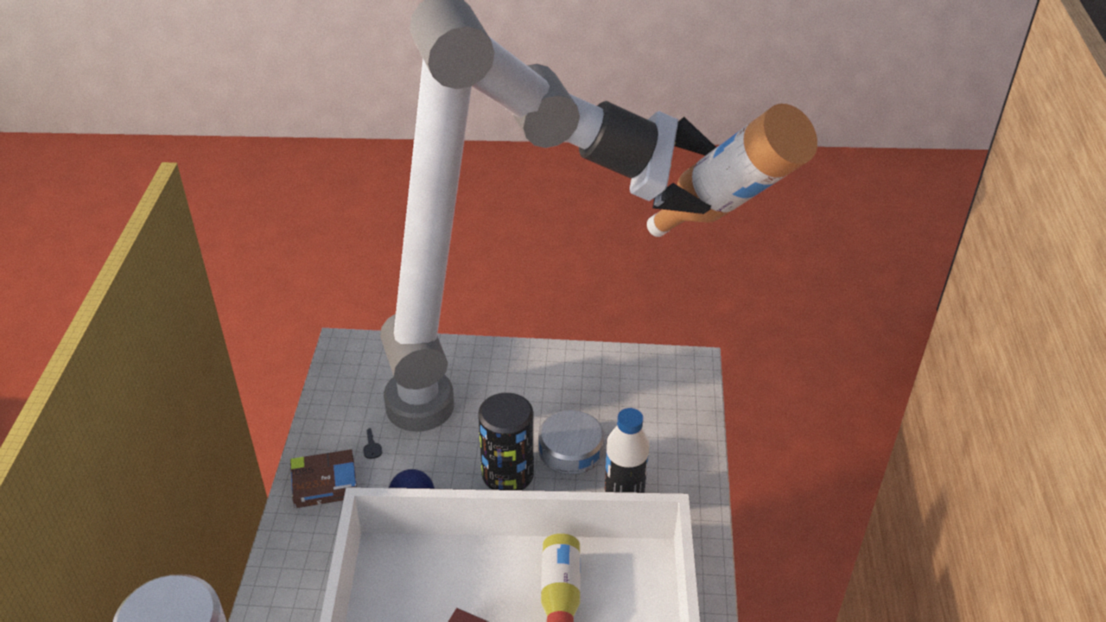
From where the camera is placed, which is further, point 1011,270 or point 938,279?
point 938,279

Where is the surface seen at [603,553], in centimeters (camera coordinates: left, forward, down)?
(-6.0, 131.5, 28.8)

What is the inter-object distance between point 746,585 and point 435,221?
144.1cm

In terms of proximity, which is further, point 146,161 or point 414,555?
point 146,161

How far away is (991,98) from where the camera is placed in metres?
3.495

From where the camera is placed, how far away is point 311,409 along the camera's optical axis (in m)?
1.485

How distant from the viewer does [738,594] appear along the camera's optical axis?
237.5cm

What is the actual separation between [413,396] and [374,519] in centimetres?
18.5

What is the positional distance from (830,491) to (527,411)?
146.4cm

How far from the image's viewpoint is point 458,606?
1.260 m

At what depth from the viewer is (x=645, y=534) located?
4.351 ft

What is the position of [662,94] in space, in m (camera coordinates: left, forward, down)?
(-0.347, 3.510, -0.687)

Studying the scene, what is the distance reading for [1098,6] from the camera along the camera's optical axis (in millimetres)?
2112

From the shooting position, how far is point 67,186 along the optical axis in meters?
3.443

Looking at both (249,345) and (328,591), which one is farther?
(249,345)

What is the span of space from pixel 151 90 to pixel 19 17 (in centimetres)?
42.5

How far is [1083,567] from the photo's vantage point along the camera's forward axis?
1033 millimetres
